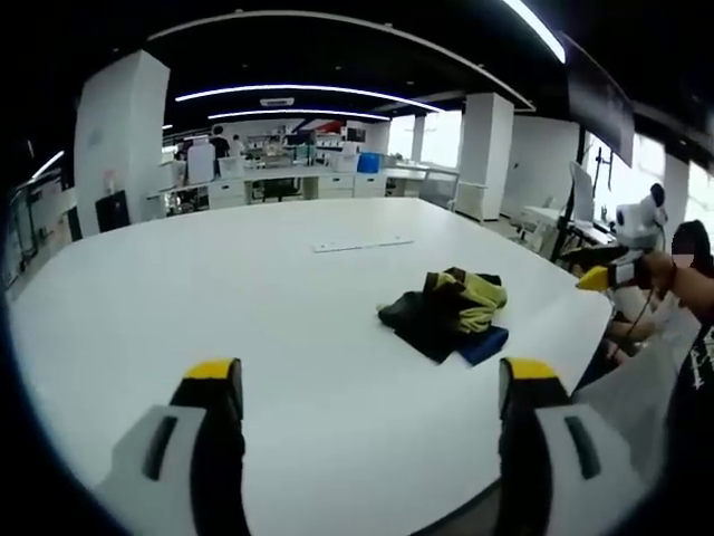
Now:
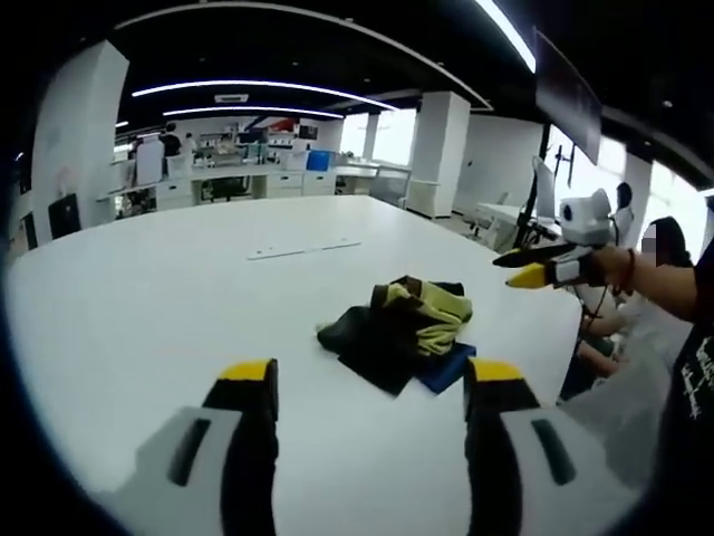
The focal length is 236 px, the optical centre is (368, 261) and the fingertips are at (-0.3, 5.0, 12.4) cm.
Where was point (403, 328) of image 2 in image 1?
[448, 309]
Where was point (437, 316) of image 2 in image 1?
[477, 299]
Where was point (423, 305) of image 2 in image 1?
[465, 289]
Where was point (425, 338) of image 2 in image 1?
[466, 318]
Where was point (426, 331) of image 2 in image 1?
[467, 311]
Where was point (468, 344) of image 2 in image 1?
[501, 327]
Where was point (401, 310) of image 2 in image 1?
[447, 294]
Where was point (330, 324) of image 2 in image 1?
[389, 305]
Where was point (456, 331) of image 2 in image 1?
[492, 313]
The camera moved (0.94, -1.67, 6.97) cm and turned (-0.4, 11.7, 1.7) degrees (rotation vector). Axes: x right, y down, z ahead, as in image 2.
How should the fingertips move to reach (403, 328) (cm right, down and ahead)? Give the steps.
Match in image 1: (448, 309)
Lens distortion: small
With the camera's turn undone = (448, 309) rotated by (0.4, -11.7, -1.7) degrees = (398, 304)
Disparity in y = 304 − 328 = -24 px
Pixels from centre = 304 − 261 = 43 px
Depth = (focal length × move down − pixels from centre × move ahead) ÷ disparity = (236 × (-1.67) − 43 × 6.97) ÷ (-24) = (-394.12 − 299.71) ÷ (-24) = -693.83 ÷ (-24) = 28.9 cm
Right of the camera ≈ 4.5 cm
Down from the camera ≈ 8.5 cm
From the fingertips = (right, down, depth) − fingertips = (4.5, 8.5, 28.9) − (-0.3, 5.0, 12.4) = (4.8, 3.5, 16.5) cm
Between the fingers? no
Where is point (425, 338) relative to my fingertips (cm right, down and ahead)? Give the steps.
Match in image 1: (466, 318)
Lens distortion: small
With the camera's turn undone = (466, 318) rotated by (0.4, -11.7, -1.7) degrees = (415, 311)
Disparity in y = 311 − 338 = -27 px
Pixels from centre = 311 − 261 = 50 px
Depth = (focal length × move down − pixels from centre × move ahead) ÷ disparity = (236 × (-1.67) − 50 × 6.97) ÷ (-27) = (-394.12 − 348.5) ÷ (-27) = -742.62 ÷ (-27) = 27.5 cm
Right of the camera ≈ 7.1 cm
Down from the camera ≈ 9.5 cm
From the fingertips = (right, down, depth) − fingertips = (7.1, 9.5, 27.5) − (-0.3, 5.0, 12.4) = (7.4, 4.5, 15.1) cm
Between the fingers? no
